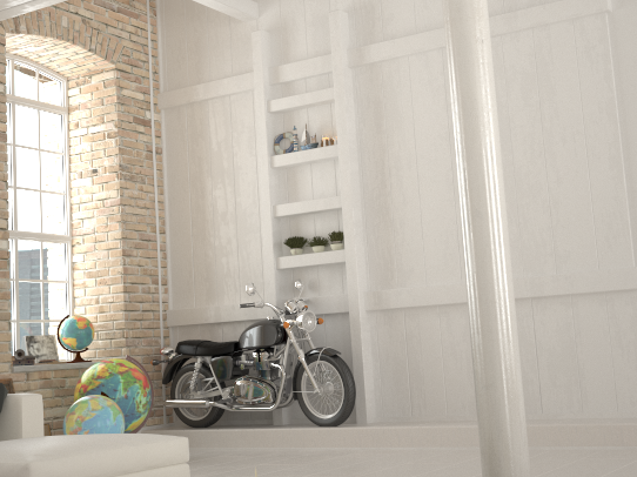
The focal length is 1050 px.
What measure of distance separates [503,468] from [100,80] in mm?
6519

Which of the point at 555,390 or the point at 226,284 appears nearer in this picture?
the point at 555,390

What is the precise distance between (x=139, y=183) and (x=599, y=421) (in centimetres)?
493

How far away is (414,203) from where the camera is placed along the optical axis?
365 inches

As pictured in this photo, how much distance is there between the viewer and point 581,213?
27.9ft

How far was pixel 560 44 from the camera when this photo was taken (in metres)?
8.68

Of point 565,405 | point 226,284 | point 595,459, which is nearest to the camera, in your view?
point 595,459

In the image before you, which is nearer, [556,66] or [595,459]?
[595,459]

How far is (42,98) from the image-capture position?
10276mm

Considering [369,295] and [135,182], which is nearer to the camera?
[369,295]

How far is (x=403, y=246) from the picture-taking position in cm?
930

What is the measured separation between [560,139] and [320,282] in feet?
8.36

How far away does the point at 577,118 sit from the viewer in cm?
857

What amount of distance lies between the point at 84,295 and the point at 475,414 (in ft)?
13.0

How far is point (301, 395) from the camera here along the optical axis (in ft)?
30.4

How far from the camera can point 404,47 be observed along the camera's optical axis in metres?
9.33

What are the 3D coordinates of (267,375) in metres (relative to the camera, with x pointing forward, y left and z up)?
(9.44, 0.46, -1.22)

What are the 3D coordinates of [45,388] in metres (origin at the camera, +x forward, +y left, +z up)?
(8.98, 2.35, -1.28)

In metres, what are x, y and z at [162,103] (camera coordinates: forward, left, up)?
(10.71, 1.61, 1.39)

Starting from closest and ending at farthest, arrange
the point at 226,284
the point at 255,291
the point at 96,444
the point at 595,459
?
1. the point at 96,444
2. the point at 595,459
3. the point at 255,291
4. the point at 226,284

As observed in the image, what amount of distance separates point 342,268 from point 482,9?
440 centimetres

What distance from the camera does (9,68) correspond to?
32.6 feet

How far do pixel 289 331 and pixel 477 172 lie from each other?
4.15m
